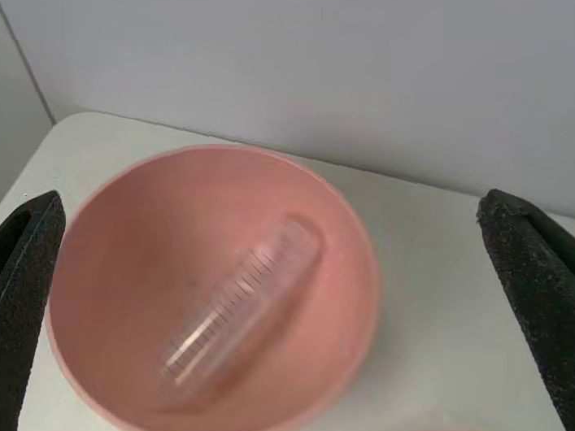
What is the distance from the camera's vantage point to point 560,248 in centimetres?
10.2

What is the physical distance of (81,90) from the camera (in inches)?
14.49

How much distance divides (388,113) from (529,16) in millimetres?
91

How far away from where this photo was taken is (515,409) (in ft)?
0.931

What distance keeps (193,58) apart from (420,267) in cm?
18.8

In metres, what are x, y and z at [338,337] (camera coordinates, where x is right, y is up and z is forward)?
(0.023, -0.057, 0.249)

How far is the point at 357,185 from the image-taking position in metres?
0.360

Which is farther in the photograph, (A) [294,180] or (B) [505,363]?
(B) [505,363]

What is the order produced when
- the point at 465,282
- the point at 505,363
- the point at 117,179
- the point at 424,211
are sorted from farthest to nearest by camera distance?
the point at 424,211, the point at 465,282, the point at 505,363, the point at 117,179

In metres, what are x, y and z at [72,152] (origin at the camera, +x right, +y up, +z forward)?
(-0.157, 0.046, 0.368)

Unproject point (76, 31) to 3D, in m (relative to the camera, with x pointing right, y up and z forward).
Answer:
(-0.134, 0.116, 0.319)

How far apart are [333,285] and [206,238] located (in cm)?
8.1

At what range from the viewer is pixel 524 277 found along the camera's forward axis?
0.344 feet

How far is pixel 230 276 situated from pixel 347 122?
0.413 feet

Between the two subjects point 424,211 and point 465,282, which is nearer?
point 465,282

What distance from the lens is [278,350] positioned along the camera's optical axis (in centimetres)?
28.5

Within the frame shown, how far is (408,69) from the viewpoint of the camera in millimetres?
291

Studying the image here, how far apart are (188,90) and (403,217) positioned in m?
0.163

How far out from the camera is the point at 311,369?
0.828ft

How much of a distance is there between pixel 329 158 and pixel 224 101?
8.2 centimetres

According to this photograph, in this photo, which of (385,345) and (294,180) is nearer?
(294,180)

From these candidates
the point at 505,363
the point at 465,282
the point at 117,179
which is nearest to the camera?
the point at 117,179

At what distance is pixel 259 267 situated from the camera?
0.283m
